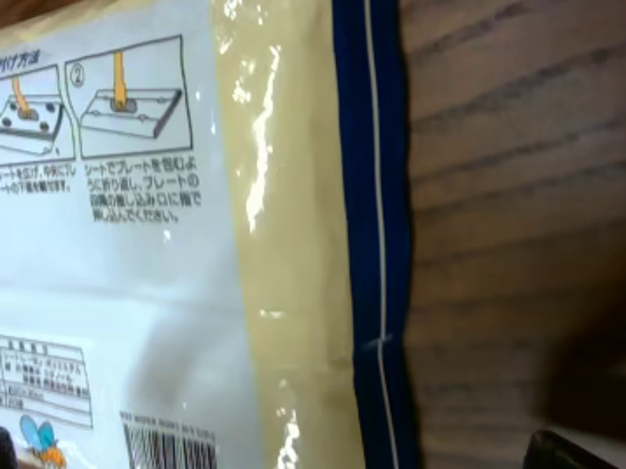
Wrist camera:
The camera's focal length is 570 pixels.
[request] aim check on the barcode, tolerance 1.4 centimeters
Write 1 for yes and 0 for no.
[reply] 0
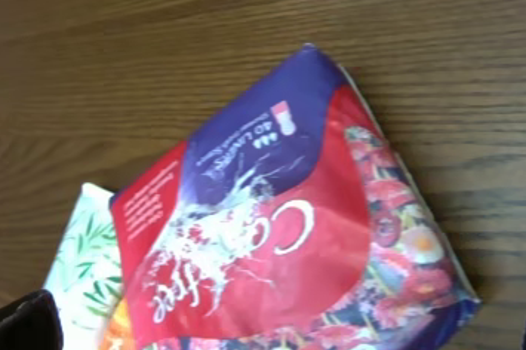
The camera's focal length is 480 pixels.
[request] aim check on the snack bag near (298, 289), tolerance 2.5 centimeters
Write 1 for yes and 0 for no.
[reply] 0
